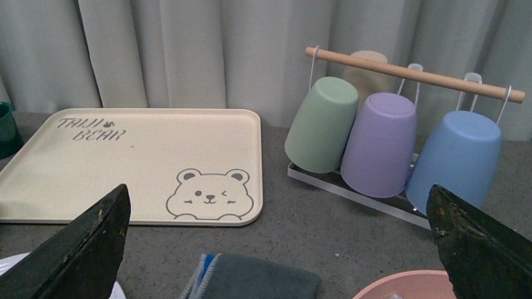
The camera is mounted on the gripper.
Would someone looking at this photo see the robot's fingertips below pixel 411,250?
No.
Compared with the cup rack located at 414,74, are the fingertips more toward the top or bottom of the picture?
Bottom.
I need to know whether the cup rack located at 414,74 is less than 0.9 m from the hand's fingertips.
Yes.
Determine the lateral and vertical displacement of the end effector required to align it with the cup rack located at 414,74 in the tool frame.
Right by 0.201 m, down by 0.110 m.
